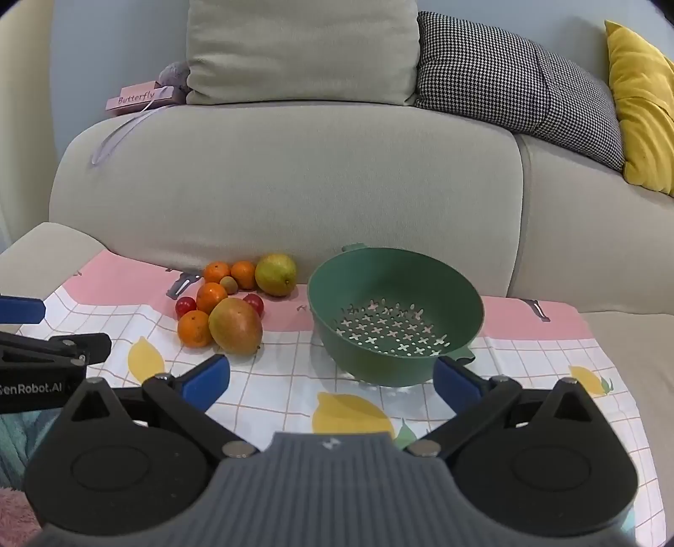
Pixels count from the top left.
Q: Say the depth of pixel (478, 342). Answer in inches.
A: 14.9 in
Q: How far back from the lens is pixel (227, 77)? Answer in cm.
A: 42.1 cm
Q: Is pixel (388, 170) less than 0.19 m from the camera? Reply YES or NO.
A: NO
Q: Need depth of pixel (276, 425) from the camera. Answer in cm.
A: 27.5 cm
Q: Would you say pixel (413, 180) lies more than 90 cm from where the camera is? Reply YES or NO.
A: NO
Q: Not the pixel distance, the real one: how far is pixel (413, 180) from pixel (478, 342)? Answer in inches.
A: 9.7 in
